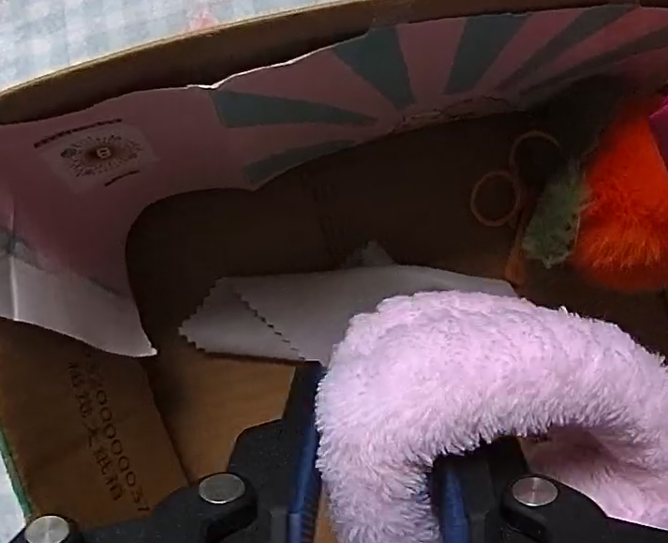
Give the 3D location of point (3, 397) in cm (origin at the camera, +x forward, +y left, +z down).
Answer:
(11.4, 7.5, 2.9)

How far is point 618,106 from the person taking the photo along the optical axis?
0.180 m

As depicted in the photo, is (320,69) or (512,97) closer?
(320,69)

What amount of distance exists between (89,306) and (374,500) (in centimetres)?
11.4

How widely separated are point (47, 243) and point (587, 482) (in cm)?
14.3

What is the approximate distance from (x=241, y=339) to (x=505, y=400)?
0.137 m

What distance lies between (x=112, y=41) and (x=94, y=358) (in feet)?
0.443

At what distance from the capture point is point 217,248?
20.8 cm

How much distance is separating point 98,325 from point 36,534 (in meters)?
0.099

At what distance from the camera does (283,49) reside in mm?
128

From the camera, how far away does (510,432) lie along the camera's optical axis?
86mm

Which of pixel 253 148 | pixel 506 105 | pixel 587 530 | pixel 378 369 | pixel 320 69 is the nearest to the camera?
pixel 587 530

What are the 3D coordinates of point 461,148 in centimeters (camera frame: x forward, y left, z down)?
(21.6, -4.9, -4.7)

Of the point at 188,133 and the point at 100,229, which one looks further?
the point at 100,229

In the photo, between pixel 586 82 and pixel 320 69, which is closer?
pixel 320 69

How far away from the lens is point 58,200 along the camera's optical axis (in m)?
0.154

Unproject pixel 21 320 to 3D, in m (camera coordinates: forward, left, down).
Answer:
(0.124, 0.075, 0.013)

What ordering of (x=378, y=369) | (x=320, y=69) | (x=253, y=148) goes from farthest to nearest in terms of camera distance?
1. (x=253, y=148)
2. (x=320, y=69)
3. (x=378, y=369)

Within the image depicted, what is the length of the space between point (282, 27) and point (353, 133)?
2.91 inches

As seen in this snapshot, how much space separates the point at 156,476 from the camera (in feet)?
0.576

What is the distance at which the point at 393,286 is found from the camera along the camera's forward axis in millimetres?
206

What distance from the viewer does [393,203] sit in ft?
0.703

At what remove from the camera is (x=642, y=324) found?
220mm
